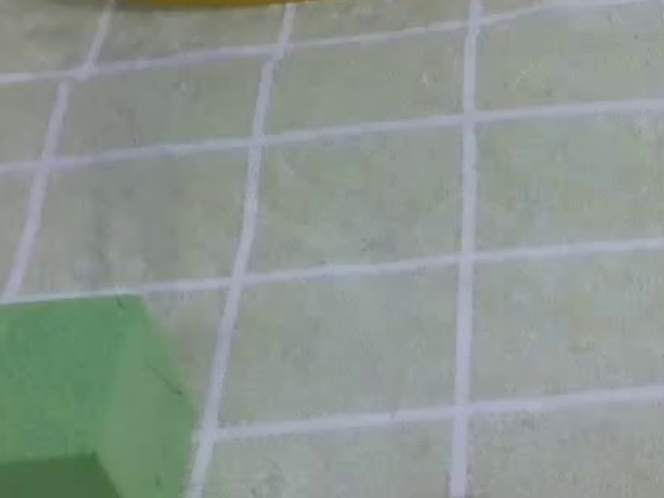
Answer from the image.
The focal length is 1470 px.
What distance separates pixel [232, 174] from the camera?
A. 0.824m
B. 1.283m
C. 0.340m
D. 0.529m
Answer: C
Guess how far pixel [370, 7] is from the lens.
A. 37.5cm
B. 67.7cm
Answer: A
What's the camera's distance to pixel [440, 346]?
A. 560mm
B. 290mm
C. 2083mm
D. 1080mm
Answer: B
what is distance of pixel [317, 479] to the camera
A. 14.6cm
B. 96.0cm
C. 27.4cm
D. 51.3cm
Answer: C
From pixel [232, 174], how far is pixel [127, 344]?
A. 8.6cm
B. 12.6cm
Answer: A
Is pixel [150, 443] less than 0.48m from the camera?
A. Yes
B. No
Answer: A
